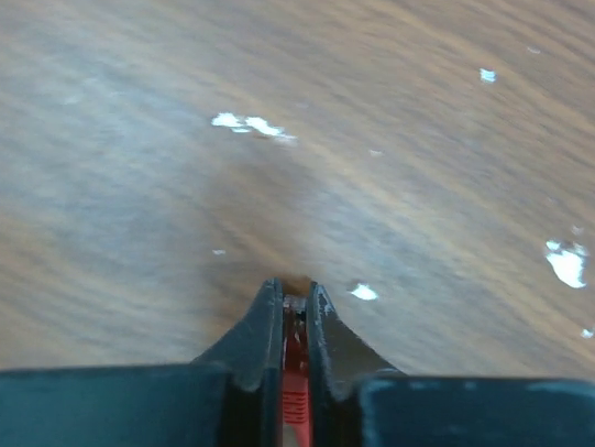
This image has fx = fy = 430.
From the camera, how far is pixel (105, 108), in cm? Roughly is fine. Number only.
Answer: 15
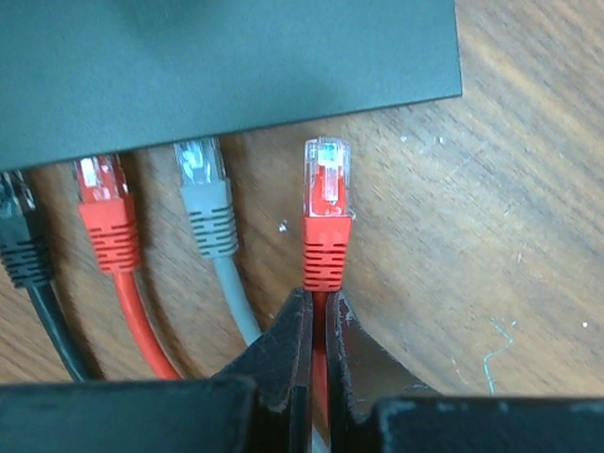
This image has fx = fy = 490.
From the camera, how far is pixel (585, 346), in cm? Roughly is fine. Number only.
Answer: 16
